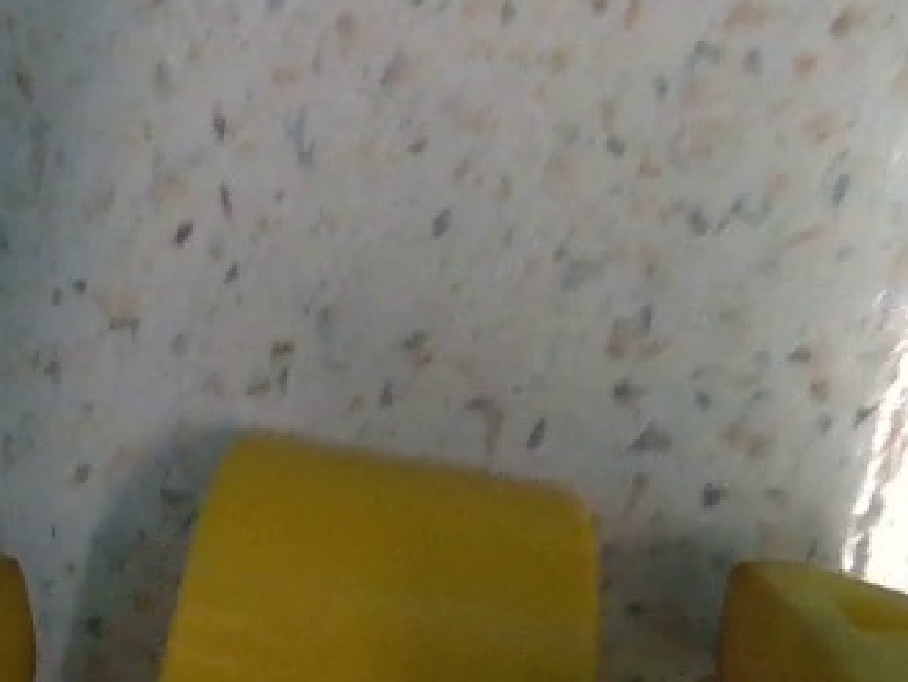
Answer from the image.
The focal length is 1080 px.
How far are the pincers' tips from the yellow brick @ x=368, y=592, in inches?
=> 0.5
